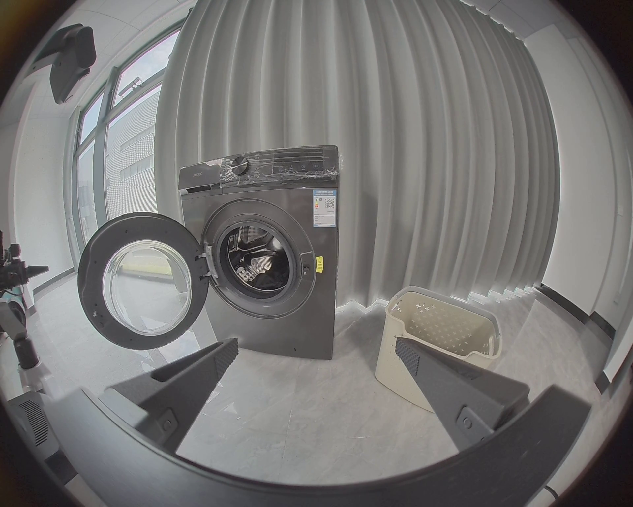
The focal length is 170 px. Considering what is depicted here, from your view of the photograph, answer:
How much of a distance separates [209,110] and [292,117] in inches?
20.58

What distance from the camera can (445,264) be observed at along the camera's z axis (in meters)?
0.966

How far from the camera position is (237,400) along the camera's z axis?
19.31 inches

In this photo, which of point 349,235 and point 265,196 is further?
point 349,235

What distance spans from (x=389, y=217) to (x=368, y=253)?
24.7cm

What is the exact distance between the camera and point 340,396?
53.3 cm

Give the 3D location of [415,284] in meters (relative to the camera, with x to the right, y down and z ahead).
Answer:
(0.656, 0.206, 1.029)

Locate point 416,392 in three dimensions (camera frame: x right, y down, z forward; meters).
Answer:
(0.352, 0.491, 0.445)

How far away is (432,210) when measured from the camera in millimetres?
878

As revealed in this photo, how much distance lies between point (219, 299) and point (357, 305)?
0.838 meters

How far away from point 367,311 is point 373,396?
570 millimetres

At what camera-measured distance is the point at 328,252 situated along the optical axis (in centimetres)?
53.2

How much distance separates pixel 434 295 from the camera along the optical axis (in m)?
0.587

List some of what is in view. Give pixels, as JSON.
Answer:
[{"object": "drum", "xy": [258, 264]}]

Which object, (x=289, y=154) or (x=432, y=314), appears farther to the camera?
(x=432, y=314)

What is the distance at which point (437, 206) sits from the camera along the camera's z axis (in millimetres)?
860

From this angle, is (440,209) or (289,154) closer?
(289,154)

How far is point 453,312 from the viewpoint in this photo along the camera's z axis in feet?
1.728
